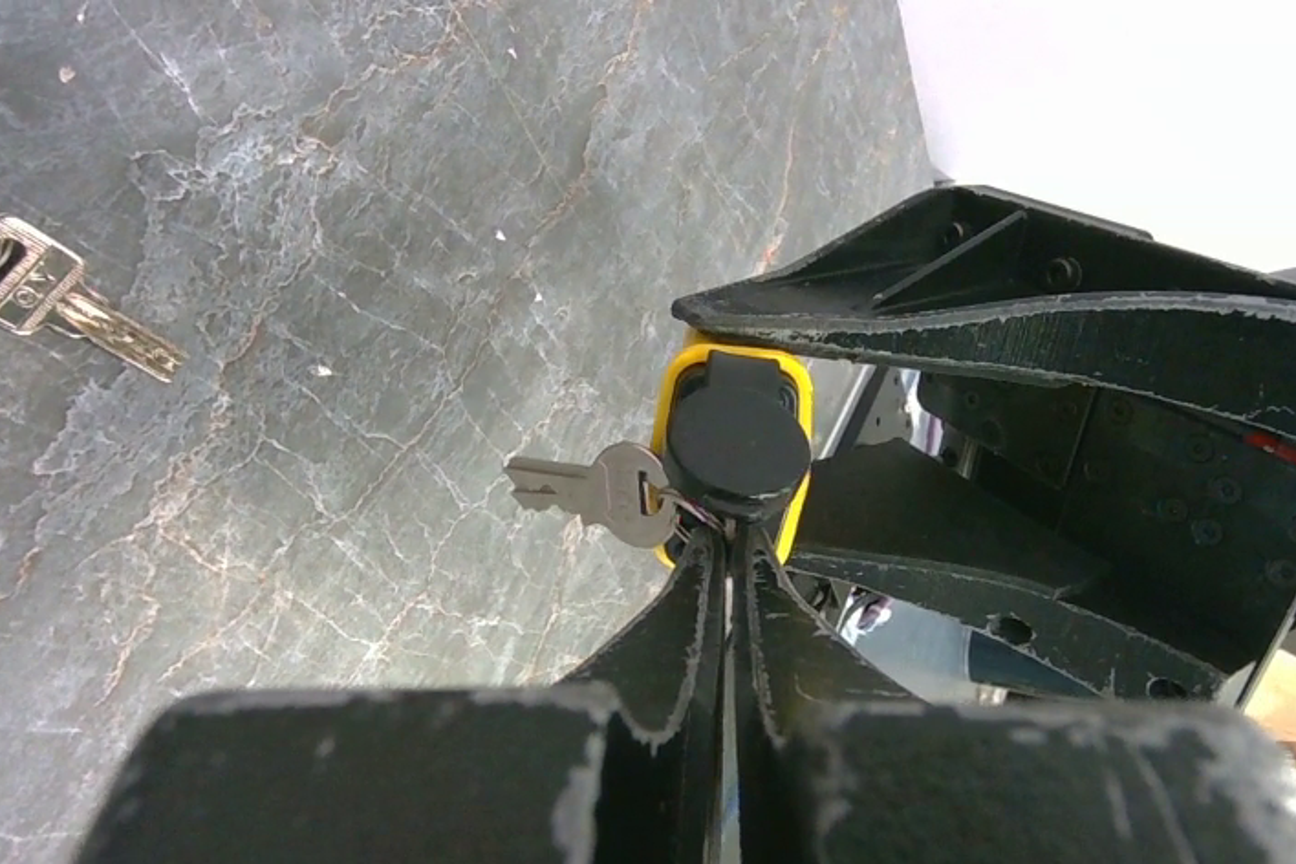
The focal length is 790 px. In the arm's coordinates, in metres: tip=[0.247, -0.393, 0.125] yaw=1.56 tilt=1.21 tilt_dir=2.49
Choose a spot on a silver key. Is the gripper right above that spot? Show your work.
Silver key: pixel (610, 493)
Going straight down, the gripper lands at: (364, 504)
Error right in the image: about -0.009 m (measured parallel to the ground, though from here the point appears right of the landing spot)
Error up in the image: about 0.009 m
Image right, in the arm's axes = (cos(yaw), sin(yaw)) = (cos(1.56), sin(1.56)) = (0.011, 1.000)
Image up, in the arm's axes = (-sin(yaw), cos(yaw)) = (-1.000, 0.011)
Move = error right * image right + error up * image up = -0.009 * (0.011, 1.000) + 0.009 * (-1.000, 0.011) = (-0.009, -0.009) m
Target = tip + move = (0.247, -0.393) + (-0.009, -0.009) = (0.238, -0.402) m
Length of the move = sqrt((-0.009)^2 + (-0.009)^2) = 0.013 m
Lined up (within 0.02 m)? 0.013 < 0.02, so yes
